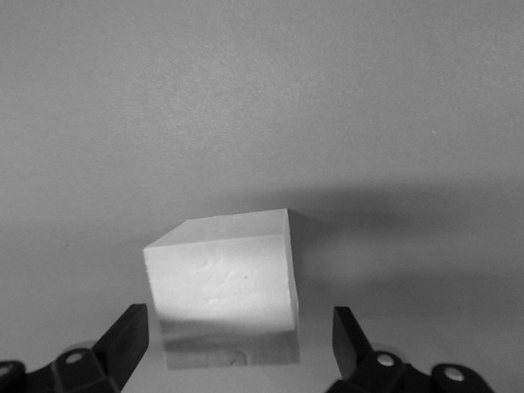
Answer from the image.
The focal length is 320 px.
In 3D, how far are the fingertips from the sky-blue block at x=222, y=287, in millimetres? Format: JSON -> {"result_mm": 43}
